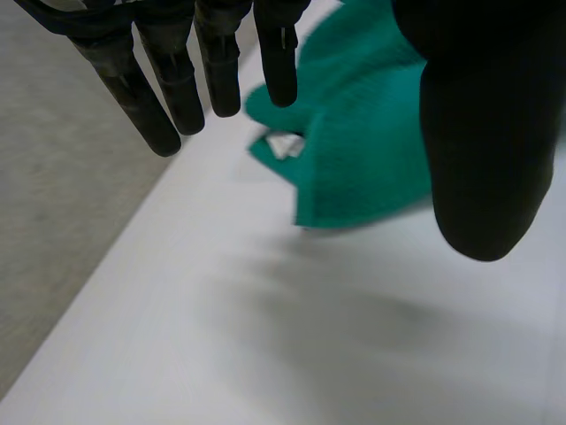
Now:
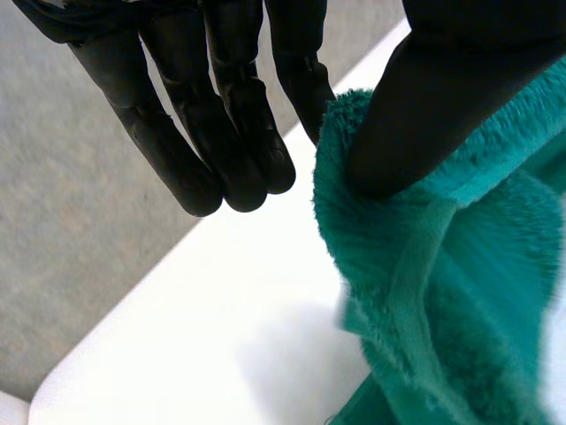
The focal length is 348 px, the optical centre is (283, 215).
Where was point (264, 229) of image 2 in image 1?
[193, 218]
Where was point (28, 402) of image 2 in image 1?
out of view
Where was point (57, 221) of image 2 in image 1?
out of view
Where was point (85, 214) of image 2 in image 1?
out of view
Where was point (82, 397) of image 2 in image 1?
out of view
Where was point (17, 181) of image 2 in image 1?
out of view
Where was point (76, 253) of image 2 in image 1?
out of view
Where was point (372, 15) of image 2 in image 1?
out of view
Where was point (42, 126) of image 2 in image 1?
out of view
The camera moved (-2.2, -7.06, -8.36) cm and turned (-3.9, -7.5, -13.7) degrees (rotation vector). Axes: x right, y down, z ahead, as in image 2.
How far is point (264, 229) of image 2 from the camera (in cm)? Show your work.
In image 1: (193, 218)
Lens distortion: small
Without the rotation = (193, 218) rotated by (3.9, 7.5, 13.7) degrees = (244, 179)
Disparity in y = 179 - 229 = -50 px
Pixels from centre = 179 - 215 = -36 px
Depth = (focal length × move down - pixels from centre × move ahead) / disparity = (348 × (-7.06) - (-36) × (-8.36)) / (-50) = (-2456.88 - 300.96) / (-50) = -2757.84 / (-50) = 55.2 cm
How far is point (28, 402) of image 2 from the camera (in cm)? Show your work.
In image 1: out of view, so can't triangulate
Depth ≈ 54.5 cm
